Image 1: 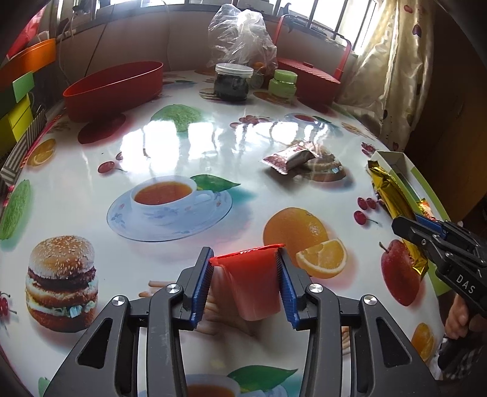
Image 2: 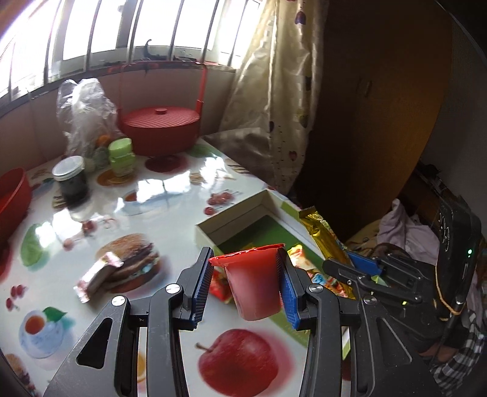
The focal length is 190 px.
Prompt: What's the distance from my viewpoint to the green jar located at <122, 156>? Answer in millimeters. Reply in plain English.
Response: The green jar located at <122, 156> has a depth from the camera of 300 millimetres.

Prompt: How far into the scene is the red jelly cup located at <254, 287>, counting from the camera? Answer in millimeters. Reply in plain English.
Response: From the look of it, the red jelly cup located at <254, 287> is 99 millimetres from the camera.

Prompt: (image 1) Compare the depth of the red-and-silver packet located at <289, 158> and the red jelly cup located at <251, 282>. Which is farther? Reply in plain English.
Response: Comparing how far the red-and-silver packet located at <289, 158> and the red jelly cup located at <251, 282> are from the camera, the farther is the red-and-silver packet.

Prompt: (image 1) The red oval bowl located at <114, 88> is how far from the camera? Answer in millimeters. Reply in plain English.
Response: The red oval bowl located at <114, 88> has a depth from the camera of 191 millimetres.

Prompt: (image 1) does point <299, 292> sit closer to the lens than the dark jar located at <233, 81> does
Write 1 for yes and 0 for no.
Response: 1

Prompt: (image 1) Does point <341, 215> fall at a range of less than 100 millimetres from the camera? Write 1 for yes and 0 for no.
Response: 0

